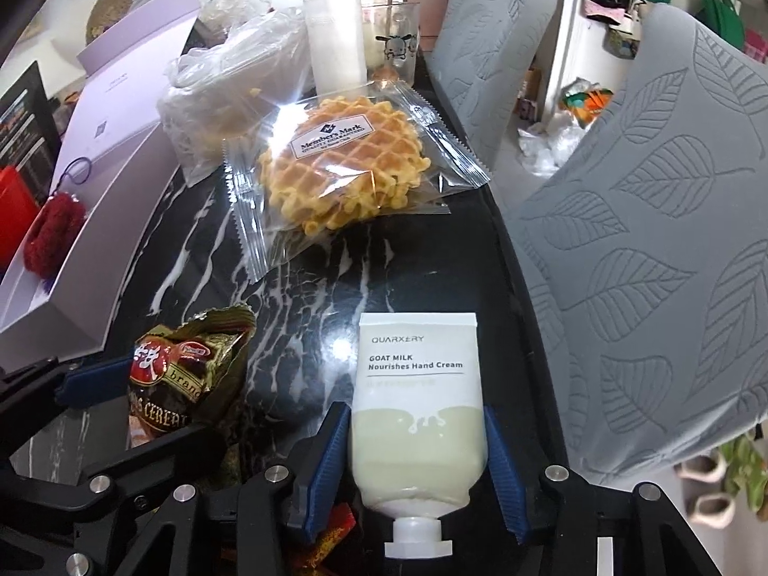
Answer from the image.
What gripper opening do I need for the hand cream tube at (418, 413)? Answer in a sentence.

A grasp on the hand cream tube at (418, 413) requires a jaw opening of about 5 centimetres.

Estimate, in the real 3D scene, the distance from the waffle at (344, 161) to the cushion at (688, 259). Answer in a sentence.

Between the waffle at (344, 161) and the cushion at (688, 259), the distance is 30 centimetres.

